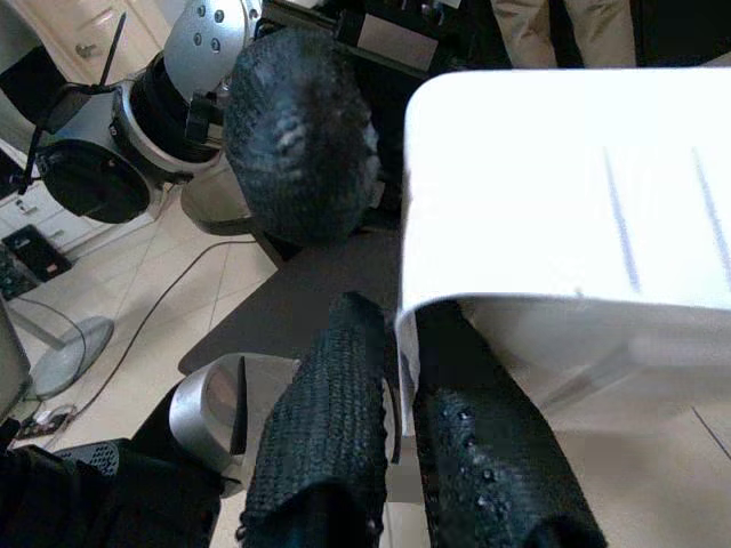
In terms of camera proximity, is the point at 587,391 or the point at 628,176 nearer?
the point at 628,176

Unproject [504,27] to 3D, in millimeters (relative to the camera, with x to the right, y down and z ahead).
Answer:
(291, -517, 965)

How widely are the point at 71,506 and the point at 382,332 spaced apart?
0.776 feet

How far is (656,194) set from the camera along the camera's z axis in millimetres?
67

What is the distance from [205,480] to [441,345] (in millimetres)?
274

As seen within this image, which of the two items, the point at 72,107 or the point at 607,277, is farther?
the point at 72,107

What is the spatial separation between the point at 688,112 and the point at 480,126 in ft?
0.11

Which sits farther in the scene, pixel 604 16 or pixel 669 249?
pixel 604 16

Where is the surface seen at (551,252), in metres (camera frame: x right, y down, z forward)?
(0.026, -0.002, 0.064)

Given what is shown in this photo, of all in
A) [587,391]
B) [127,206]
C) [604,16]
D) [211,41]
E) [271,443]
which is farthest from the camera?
[604,16]

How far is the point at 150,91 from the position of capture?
0.827 ft

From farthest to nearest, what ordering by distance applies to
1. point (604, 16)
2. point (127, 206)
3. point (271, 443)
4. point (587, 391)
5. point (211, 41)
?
1. point (604, 16)
2. point (127, 206)
3. point (211, 41)
4. point (587, 391)
5. point (271, 443)

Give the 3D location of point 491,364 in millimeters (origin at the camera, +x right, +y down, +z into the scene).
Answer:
(19, 14, 69)

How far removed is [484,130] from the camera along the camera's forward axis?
0.07m

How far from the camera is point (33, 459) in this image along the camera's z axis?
22.6 cm

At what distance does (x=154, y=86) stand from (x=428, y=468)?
0.26 m

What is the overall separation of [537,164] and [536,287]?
0.02 metres

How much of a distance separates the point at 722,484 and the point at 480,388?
820 millimetres

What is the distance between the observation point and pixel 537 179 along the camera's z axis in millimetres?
67

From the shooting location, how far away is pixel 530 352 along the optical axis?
0.09 meters

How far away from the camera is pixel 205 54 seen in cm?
22.1

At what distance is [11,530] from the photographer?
205 millimetres

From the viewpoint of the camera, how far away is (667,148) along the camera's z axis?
0.07 m
